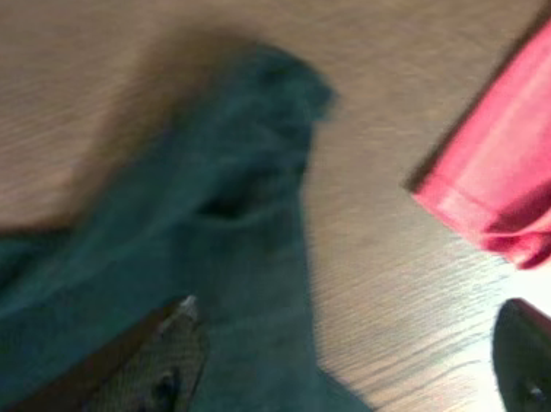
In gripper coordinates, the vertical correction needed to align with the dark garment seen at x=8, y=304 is 0.093m down.
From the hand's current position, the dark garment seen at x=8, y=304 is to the left.
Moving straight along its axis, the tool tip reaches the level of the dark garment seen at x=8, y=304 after 0.103m.
